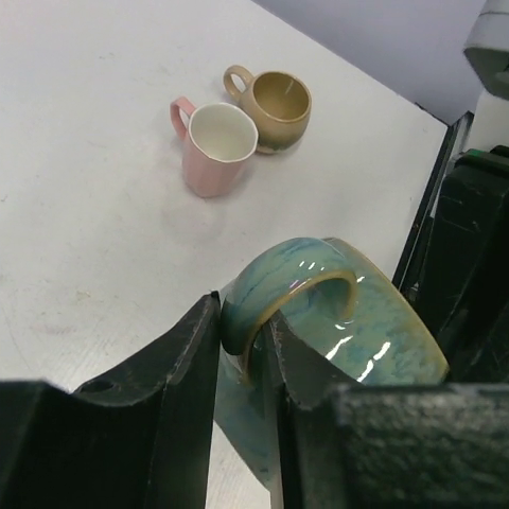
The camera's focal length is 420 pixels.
### Taking error as where the robot ended minus where it should be, in image x increasing rightward: if it should be at the handle seen at (181,105) but ended at the teal mug seen at (334,297), is the error negative or positive?
positive

### If the handle seen at (181,105) were turned to face the teal mug seen at (334,297), would it be facing to the right or left in the photo?
right

### Using a heat-style depth colormap where near is light and far is dark, would the handle seen at (181,105) or the teal mug seen at (334,297) be the lighter patch? Answer the teal mug seen at (334,297) or the handle seen at (181,105).
the teal mug

